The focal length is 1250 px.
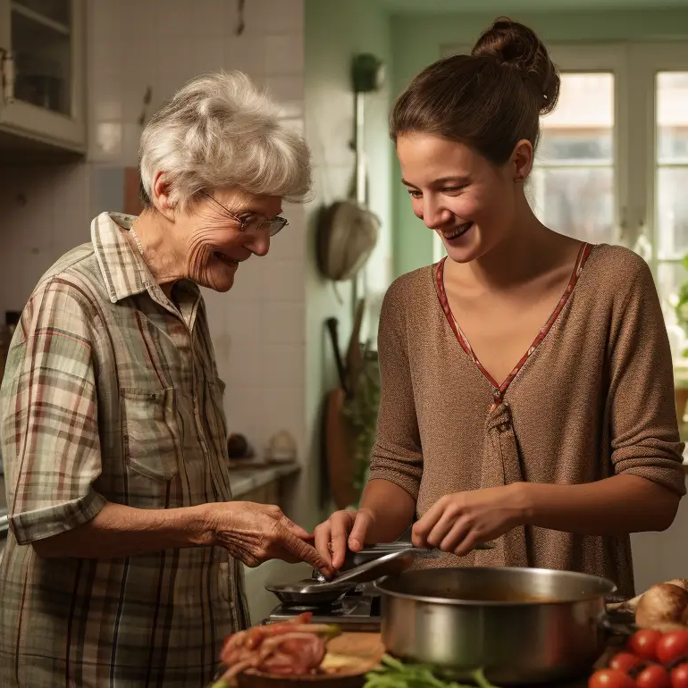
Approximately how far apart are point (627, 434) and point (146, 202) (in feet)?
2.54

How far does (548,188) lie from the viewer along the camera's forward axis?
5.50 meters

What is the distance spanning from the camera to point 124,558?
5.52 ft

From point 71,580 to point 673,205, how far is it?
421 centimetres

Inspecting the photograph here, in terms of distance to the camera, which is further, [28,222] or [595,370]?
[28,222]

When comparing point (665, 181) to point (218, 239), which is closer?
point (218, 239)

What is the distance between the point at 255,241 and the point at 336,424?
2.35m

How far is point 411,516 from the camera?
196 centimetres

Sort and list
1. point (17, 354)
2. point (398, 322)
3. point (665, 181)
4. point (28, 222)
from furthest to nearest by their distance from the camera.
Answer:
point (665, 181) → point (28, 222) → point (398, 322) → point (17, 354)

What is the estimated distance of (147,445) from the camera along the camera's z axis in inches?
65.9

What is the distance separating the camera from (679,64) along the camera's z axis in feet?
17.6

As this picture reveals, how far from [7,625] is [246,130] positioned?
0.76 meters

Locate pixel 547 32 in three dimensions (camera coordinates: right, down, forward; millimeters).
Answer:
(879, -1346, 5442)

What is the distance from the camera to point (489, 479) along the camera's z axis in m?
1.77

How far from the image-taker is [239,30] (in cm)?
386

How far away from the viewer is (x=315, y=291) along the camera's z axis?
404 cm

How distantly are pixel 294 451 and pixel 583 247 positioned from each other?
217cm

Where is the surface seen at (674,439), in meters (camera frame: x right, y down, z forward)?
(0.46, 0.13, 1.73)

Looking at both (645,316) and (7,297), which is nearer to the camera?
(645,316)

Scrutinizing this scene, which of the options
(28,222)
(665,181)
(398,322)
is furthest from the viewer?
(665,181)

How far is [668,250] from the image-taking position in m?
5.37

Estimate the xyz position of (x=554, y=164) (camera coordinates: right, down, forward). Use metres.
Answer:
(0.92, -0.78, 5.49)

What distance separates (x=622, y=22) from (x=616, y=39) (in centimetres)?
8
